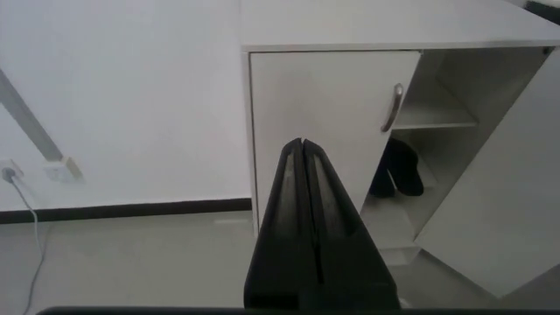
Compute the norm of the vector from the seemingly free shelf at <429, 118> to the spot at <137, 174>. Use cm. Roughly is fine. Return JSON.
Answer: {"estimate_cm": 83}
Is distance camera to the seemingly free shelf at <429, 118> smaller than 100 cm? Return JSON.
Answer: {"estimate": true}
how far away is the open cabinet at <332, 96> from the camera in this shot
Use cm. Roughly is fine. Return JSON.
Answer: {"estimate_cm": 43}
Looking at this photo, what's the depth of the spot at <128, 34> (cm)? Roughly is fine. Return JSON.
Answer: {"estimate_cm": 61}
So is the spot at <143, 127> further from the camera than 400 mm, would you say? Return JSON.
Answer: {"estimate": true}
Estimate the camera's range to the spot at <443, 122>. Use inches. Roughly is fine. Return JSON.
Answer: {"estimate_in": 24}
